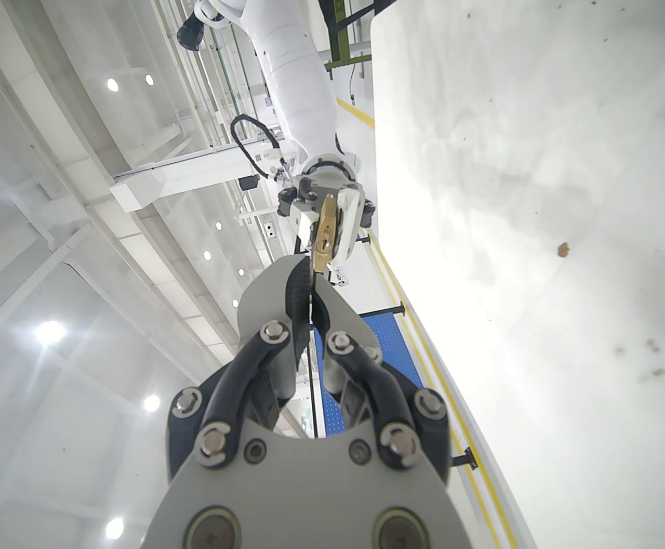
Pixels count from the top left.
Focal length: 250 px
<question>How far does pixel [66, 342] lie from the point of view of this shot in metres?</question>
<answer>2.6 metres.</answer>
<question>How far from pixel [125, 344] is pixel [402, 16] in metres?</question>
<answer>4.2 metres.</answer>
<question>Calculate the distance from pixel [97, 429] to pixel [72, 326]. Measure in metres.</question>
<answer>1.2 metres.</answer>
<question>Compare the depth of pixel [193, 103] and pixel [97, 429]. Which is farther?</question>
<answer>Pixel [193, 103].</answer>
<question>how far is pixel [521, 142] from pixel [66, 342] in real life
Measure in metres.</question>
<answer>3.9 metres.</answer>
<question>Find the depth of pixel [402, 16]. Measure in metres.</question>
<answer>0.4 metres.</answer>
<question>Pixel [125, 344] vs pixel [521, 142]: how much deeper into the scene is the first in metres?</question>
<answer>3.0 metres.</answer>
